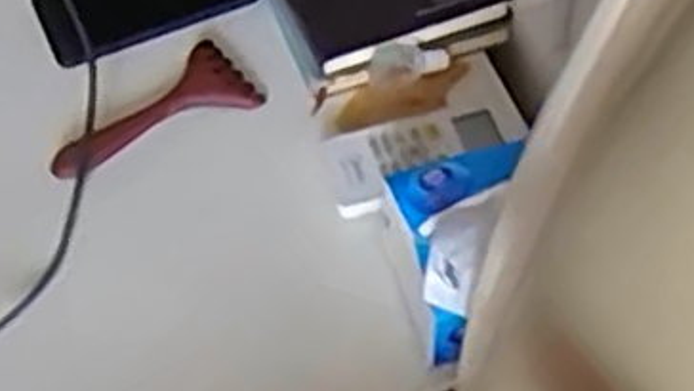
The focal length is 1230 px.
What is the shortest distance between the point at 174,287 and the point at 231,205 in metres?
0.077

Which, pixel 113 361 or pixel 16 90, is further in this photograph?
pixel 113 361

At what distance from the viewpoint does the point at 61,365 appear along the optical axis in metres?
0.955

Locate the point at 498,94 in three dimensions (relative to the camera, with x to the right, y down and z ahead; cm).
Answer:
(10.4, -6.9, 83.3)

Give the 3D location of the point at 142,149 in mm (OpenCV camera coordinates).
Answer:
(-162, -37, 984)

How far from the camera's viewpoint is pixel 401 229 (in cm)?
71.9

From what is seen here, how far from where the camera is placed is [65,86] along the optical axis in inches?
33.77

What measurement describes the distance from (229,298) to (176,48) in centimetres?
20.5

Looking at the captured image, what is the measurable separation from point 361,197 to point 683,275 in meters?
0.410

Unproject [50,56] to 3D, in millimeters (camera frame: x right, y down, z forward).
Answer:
(-207, -98, 868)

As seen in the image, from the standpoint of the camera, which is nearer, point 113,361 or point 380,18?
point 380,18

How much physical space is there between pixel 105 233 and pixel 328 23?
0.275m

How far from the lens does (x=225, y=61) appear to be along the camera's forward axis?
33.39 inches

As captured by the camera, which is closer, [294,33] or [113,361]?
[294,33]

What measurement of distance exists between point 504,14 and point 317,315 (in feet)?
0.873

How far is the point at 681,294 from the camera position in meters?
0.370

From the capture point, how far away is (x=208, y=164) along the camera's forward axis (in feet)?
3.182

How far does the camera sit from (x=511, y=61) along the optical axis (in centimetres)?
85.3

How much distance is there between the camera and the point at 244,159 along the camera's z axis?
96.2cm

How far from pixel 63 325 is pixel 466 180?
408mm

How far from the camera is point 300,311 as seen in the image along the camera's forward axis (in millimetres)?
930
